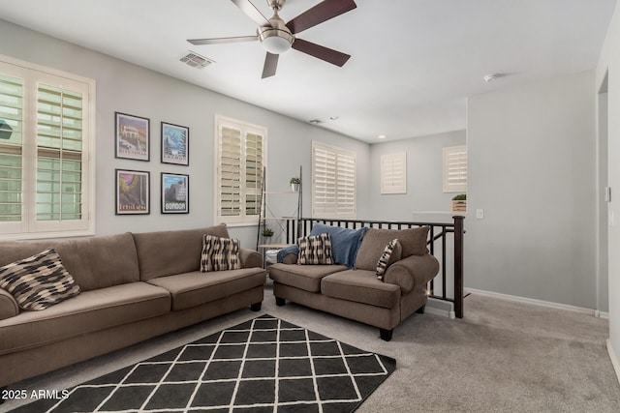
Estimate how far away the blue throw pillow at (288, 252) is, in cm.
374.2
